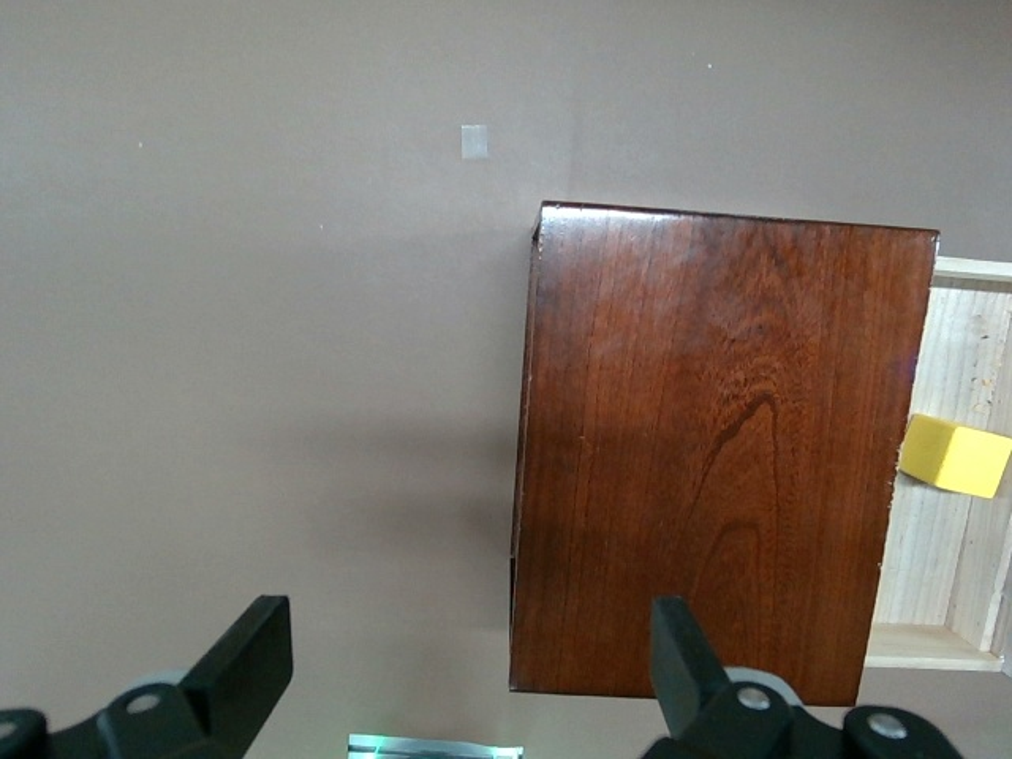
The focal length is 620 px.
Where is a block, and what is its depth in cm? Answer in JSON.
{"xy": [960, 459], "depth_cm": 45.6}
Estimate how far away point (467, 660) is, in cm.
66.6
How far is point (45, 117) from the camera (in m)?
0.569
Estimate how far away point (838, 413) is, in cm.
40.5
